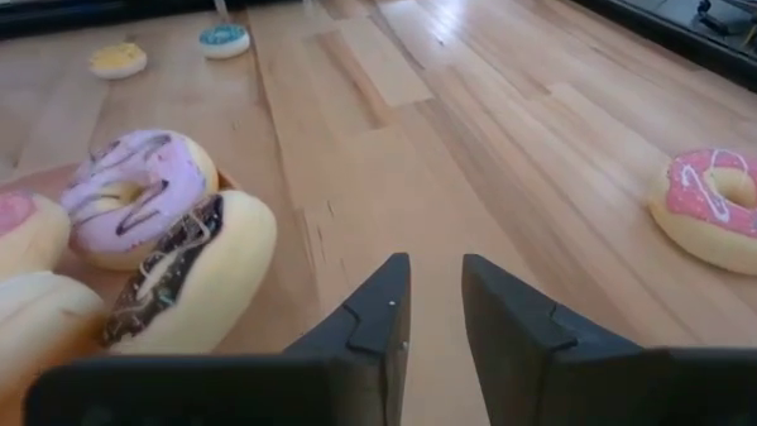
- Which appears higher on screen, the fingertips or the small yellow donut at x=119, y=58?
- the small yellow donut at x=119, y=58
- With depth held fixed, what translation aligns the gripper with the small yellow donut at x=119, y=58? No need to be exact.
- 28 centimetres left, 5 centimetres up
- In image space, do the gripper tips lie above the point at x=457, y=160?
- no
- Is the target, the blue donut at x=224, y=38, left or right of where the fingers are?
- left
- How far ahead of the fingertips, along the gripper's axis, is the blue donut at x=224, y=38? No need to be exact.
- approx. 35 centimetres
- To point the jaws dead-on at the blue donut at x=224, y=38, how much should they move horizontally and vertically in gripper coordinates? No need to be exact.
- 19 centimetres left, 6 centimetres up
